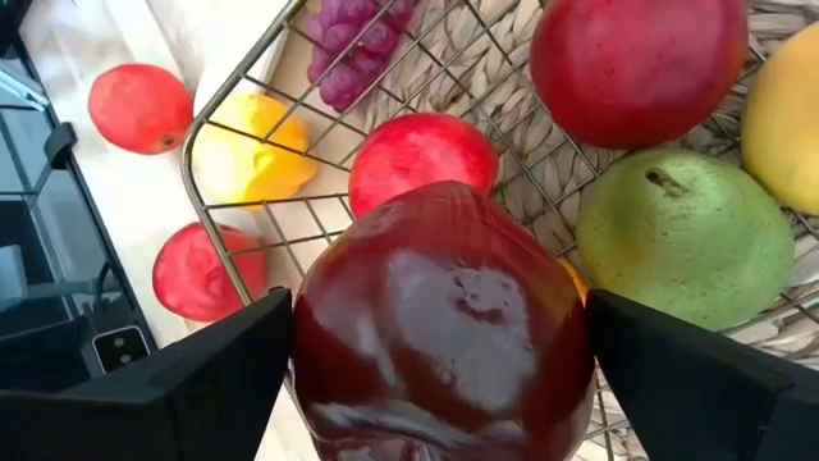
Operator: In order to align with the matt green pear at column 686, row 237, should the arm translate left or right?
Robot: Right
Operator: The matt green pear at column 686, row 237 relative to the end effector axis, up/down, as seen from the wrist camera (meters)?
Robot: 0.006 metres up
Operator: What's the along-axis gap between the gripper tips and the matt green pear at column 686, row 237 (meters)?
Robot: 0.032 metres
